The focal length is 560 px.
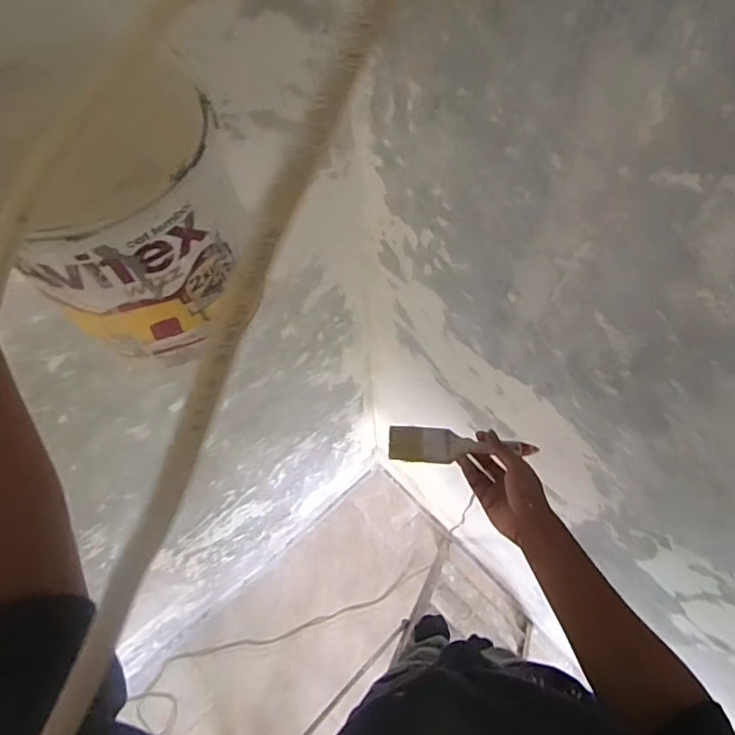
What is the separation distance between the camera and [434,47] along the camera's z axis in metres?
0.518

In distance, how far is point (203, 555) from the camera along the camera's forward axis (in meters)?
1.674

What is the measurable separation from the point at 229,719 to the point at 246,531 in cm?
95.9

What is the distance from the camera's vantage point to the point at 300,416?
4.616 ft

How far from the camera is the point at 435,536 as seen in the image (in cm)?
230.5

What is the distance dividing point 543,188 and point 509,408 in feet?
1.619

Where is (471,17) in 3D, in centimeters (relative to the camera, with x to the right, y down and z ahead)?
(8.9, -29.7, 46.0)

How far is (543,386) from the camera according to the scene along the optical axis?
2.645 feet

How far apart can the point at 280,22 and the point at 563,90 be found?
276mm

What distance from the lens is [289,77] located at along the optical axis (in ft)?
1.915

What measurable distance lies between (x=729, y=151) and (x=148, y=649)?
216.9 cm

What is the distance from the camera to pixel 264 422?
1287mm

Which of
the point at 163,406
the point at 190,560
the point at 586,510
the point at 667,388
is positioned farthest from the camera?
the point at 190,560

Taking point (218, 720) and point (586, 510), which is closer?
point (586, 510)

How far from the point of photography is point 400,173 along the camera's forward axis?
2.365 ft

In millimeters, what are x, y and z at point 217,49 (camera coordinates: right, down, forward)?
(-134, -286, 504)

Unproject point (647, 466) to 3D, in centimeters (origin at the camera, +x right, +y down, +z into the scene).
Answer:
(37.1, 13.1, 72.1)

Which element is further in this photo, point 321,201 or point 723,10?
point 321,201

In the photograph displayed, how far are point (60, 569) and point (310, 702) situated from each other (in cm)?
214.4

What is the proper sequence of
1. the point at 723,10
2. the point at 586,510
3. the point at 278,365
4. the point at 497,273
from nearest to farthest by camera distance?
1. the point at 723,10
2. the point at 497,273
3. the point at 586,510
4. the point at 278,365

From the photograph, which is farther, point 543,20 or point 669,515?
point 669,515

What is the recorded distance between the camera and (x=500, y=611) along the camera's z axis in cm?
208.6

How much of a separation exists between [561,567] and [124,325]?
0.467 meters
